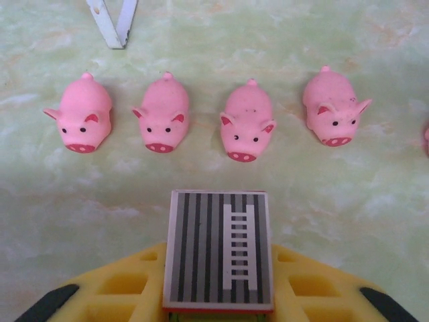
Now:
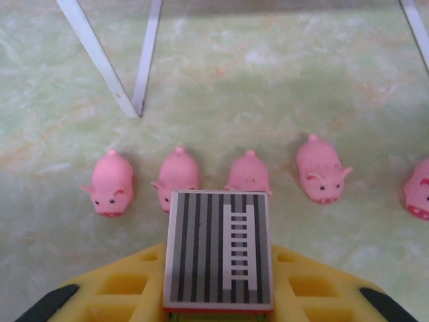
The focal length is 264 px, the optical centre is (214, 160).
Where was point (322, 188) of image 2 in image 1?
[335, 123]
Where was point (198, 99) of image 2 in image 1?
[192, 32]
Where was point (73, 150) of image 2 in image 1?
[42, 81]
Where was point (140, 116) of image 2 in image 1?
[124, 46]
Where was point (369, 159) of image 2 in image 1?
[385, 103]
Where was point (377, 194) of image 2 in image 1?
[394, 140]
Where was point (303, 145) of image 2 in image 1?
[314, 78]
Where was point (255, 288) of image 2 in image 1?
on the gripper
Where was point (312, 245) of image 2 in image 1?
[319, 192]
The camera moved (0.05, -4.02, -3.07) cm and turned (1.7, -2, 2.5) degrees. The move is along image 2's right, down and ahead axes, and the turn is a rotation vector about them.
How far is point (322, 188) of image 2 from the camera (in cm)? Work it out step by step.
Match in image 1: (335, 123)
Lens distortion: small
Corrected for the turn = (335, 123) rotated by (-1.7, 2, -2.5) degrees = (344, 125)
Disparity in y = 125 − 188 = -63 px
Pixels from centre = 125 − 160 = -35 px
Depth = (focal length × move down − pixels from centre × move ahead) / disparity = (264 × (-4.02) − (-35) × (-3.07)) / (-63) = (-1061.28 − 107.45) / (-63) = -1168.73 / (-63) = 18.6 cm
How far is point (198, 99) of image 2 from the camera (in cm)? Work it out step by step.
Match in image 1: (192, 32)
Lens distortion: small
Corrected for the turn = (192, 32) rotated by (-1.7, 2, -2.5) degrees = (196, 43)
Disparity in y = 43 − 99 = -56 px
Pixels from centre = 43 − 160 = -117 px
Depth = (focal length × move down − pixels from centre × move ahead) / disparity = (264 × (-4.02) − (-117) × (-3.07)) / (-56) = (-1061.28 − 359.19) / (-56) = -1420.47 / (-56) = 25.4 cm
